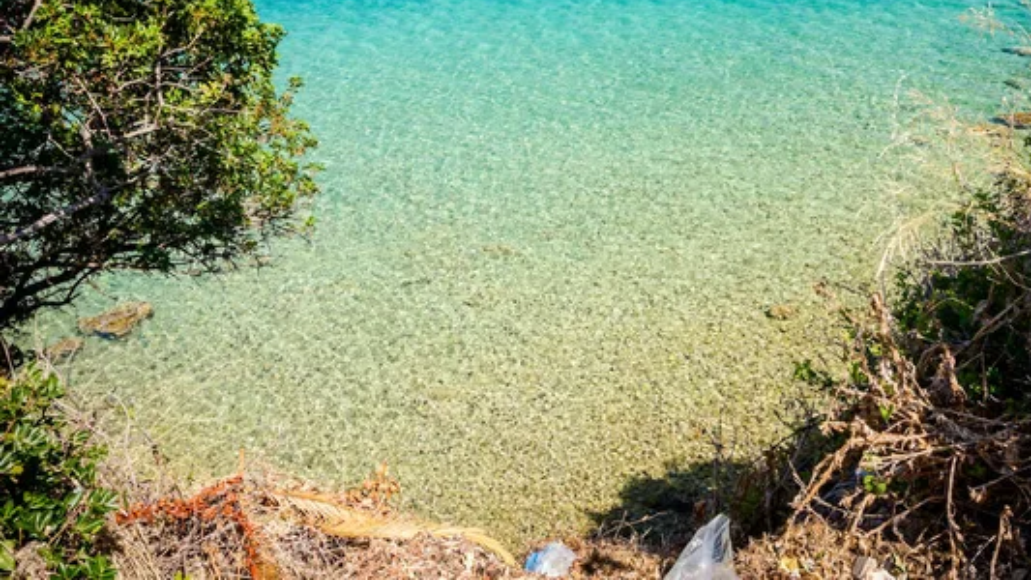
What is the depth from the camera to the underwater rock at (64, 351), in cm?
741.4
